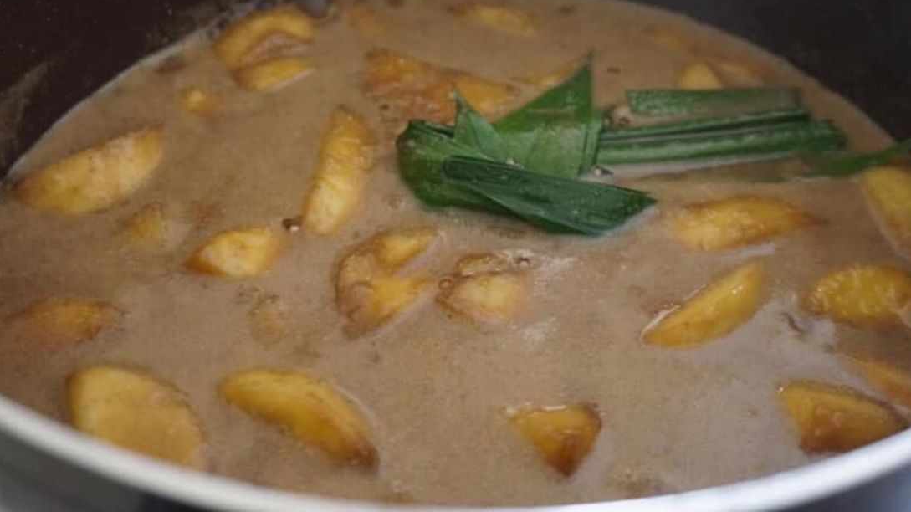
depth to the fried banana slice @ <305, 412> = 18 inches
